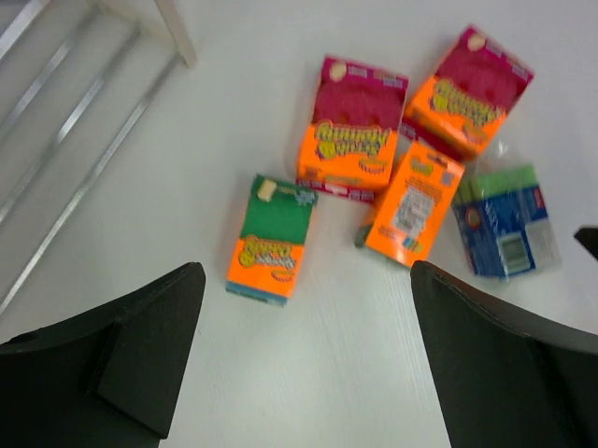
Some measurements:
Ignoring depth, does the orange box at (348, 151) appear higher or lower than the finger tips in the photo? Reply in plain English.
The orange box at (348, 151) is higher in the photo.

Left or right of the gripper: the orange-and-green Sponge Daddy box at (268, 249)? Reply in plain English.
Relative to the end effector, the orange-and-green Sponge Daddy box at (268, 249) falls on the left.

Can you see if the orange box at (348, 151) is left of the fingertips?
No.

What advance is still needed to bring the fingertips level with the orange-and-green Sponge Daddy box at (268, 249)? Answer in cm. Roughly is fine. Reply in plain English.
The gripper's remaining advance to be level with the orange-and-green Sponge Daddy box at (268, 249) is 14 cm.

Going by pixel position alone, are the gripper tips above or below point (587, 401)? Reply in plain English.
The gripper tips appear above point (587, 401) in the image.

